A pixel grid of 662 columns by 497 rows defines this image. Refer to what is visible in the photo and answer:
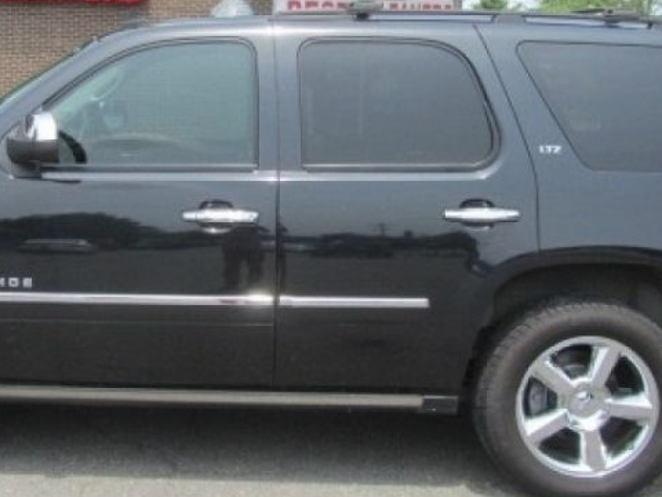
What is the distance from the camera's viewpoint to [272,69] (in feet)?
12.0

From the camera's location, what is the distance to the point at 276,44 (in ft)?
12.1

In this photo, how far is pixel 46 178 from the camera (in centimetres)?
347

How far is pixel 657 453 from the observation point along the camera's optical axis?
3792 millimetres

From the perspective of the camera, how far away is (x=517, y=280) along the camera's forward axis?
3765 mm

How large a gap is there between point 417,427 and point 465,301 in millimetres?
1062

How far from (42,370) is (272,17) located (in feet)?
5.53

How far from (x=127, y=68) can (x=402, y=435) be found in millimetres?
2049

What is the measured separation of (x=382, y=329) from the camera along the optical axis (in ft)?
11.9

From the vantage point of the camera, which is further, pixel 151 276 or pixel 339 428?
pixel 339 428

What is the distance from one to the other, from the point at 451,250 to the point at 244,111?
0.96m

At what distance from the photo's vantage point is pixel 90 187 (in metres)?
3.48

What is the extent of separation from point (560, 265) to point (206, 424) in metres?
1.74

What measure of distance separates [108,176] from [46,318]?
59 centimetres

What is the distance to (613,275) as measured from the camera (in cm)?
386

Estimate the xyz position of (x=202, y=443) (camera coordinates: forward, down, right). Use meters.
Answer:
(4.11, 0.85, -0.57)

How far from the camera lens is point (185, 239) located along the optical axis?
3487 mm

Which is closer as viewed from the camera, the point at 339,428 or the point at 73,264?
the point at 73,264

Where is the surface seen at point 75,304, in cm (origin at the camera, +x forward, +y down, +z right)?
(349, 21, -97)

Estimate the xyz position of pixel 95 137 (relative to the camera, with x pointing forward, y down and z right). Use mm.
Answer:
(3593, -436, -926)

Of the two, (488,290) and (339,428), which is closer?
(488,290)
